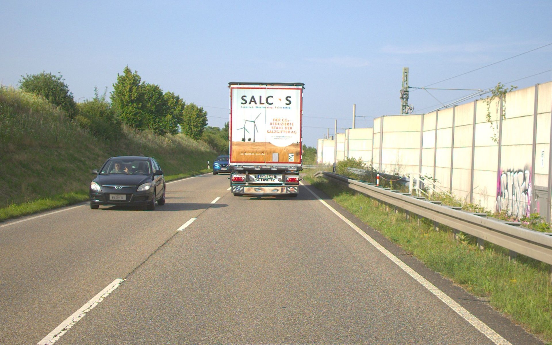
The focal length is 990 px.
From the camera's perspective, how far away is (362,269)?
43.5 feet

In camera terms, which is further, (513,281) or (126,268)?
(126,268)

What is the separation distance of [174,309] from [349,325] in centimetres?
173

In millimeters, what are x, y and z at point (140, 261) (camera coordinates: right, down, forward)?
(-1874, 1284, 13790)

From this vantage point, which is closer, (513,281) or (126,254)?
(513,281)

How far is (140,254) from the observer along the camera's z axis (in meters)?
14.7

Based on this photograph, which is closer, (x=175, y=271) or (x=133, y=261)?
(x=175, y=271)

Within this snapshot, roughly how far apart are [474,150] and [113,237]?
1191 inches

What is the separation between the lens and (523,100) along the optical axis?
36.4 meters

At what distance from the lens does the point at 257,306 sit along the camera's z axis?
990cm

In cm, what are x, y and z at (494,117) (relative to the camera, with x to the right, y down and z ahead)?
(922, -213, 4114)

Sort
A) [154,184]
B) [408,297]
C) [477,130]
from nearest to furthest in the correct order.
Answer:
[408,297], [154,184], [477,130]

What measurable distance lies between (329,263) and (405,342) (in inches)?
231

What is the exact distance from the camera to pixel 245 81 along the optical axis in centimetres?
3309

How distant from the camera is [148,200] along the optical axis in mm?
27644

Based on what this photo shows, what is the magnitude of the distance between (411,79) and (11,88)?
85.5ft

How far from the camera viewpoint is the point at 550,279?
1134cm

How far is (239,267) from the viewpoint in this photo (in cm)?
1333

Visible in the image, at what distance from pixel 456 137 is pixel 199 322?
41826 mm

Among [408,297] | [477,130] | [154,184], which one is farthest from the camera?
[477,130]

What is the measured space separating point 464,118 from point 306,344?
4118 centimetres

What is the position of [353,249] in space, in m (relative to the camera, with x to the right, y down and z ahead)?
(1.31, 1.31, 16.14)

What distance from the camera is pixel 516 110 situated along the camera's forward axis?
123ft
